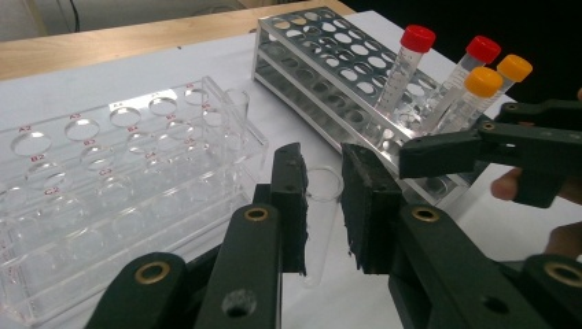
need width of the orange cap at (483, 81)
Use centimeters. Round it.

I'd say 2 centimeters.

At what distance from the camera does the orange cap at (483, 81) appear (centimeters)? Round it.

I'd say 20 centimeters.

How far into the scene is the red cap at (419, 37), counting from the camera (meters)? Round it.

That's 0.20 meters.

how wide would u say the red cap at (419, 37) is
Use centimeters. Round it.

Just about 2 centimeters.

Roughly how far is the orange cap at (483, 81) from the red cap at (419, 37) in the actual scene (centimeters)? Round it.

My estimate is 5 centimeters.

